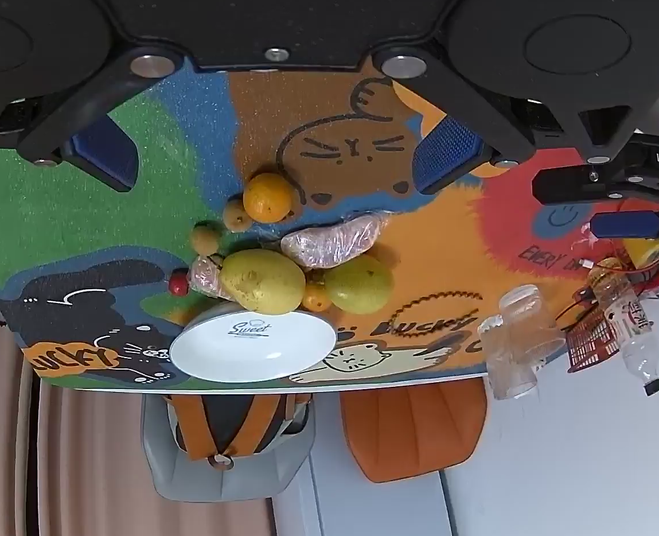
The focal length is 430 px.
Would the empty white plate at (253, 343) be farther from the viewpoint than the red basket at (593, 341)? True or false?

false

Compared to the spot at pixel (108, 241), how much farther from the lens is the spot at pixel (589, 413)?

56.5 cm

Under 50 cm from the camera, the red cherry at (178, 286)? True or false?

true

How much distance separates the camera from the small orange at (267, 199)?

32.4 cm

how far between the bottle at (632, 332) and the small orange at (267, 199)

57.3 cm

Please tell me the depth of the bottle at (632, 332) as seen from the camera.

52.9 cm

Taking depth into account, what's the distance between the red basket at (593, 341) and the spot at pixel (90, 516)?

177.2 cm

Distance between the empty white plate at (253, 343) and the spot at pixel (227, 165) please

30.4 cm

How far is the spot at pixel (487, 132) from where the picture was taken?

7.8 cm

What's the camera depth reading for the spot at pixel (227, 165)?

32.5 cm

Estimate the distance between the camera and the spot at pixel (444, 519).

130.4 cm

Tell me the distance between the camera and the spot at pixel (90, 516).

127.5 cm

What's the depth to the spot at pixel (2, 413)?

131.4 cm

